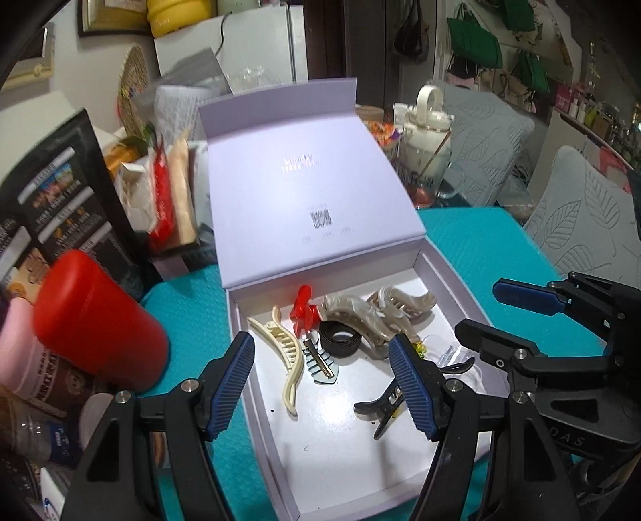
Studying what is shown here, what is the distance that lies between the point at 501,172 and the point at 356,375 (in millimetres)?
616

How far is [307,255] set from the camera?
23.6 centimetres

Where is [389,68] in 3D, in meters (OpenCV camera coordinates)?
(0.776, -2.233, 1.943)

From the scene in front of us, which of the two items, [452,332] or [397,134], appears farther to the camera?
[397,134]

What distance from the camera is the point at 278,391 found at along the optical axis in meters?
0.213

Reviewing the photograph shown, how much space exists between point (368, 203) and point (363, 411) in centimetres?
21.1

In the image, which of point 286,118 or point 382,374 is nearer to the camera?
point 382,374

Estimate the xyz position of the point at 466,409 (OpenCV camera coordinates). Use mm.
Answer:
(48, 45, 60)

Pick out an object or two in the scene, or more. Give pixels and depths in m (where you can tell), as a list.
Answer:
- fishbone clip (321,361): 0.224 m
- lavender box (341,445): 0.178 m
- red canister (96,321)
- black band (341,339)
- red clip (305,313): 0.239 m

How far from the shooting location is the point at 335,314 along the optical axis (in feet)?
0.703

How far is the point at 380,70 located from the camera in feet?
6.863

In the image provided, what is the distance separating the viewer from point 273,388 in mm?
214

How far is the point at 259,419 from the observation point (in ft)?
0.568

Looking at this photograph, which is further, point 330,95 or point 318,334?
point 330,95

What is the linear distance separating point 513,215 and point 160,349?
1.754 metres

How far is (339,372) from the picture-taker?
0.223 m

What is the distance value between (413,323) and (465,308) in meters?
0.060

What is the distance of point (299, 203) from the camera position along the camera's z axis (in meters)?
0.253
